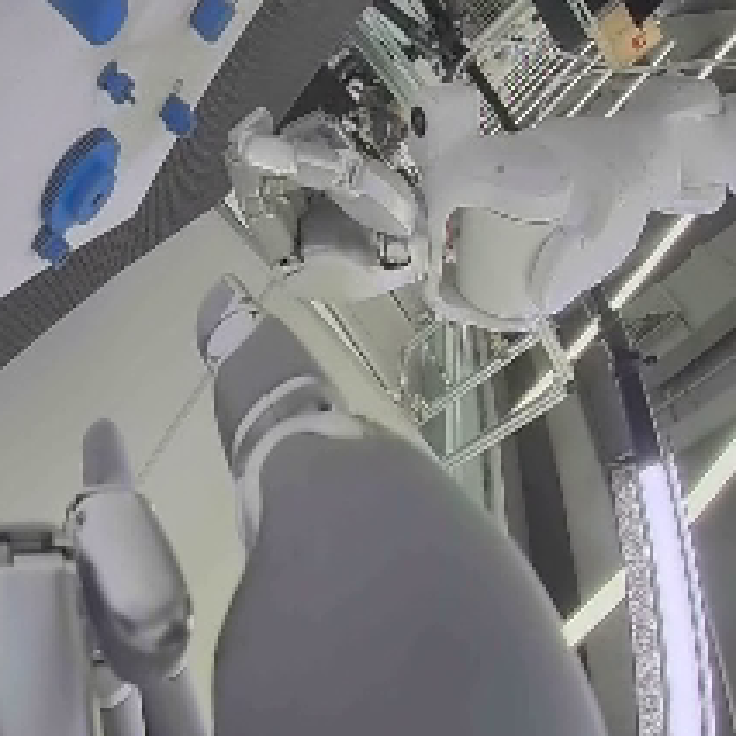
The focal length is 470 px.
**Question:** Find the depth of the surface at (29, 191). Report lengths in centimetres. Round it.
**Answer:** about 22cm

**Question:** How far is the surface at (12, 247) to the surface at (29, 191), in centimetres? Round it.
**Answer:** about 4cm

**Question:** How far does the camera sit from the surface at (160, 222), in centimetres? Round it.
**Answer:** about 55cm

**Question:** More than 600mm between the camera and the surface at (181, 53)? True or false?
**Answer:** false

